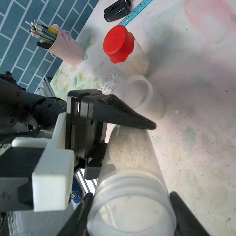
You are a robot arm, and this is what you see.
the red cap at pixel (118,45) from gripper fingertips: 27.9 centimetres
